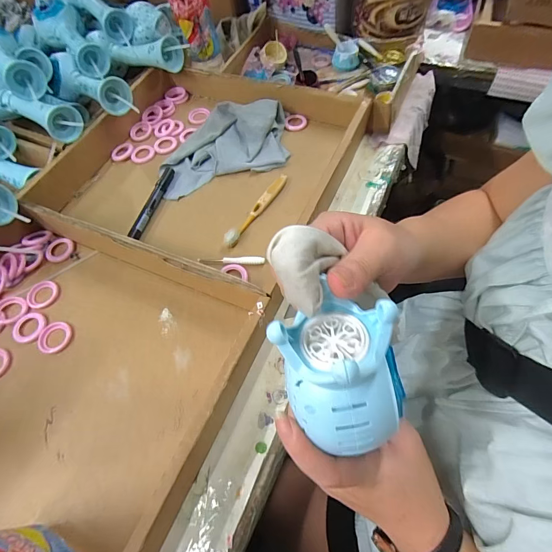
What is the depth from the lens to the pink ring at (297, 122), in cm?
55.8
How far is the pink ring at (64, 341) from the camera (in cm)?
40.0
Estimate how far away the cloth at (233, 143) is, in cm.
51.6
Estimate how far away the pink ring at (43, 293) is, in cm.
43.3
